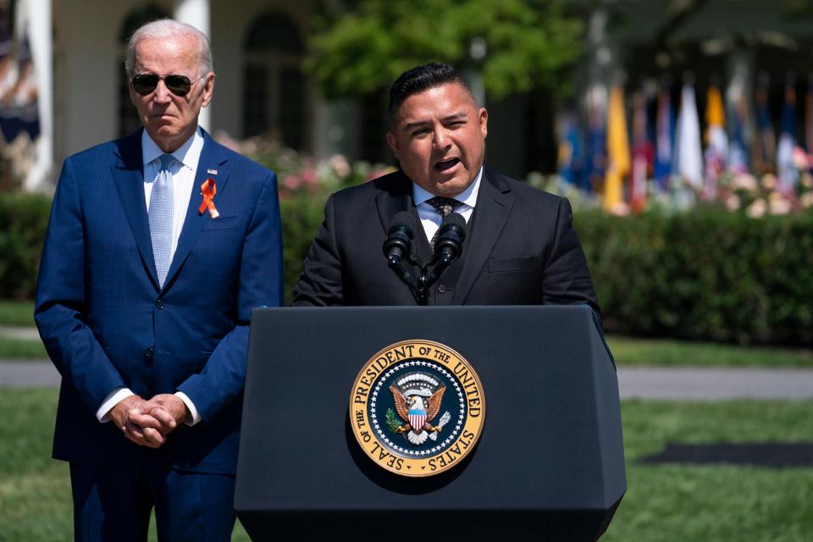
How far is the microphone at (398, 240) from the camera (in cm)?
661.3
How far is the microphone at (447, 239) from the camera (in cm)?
662.1
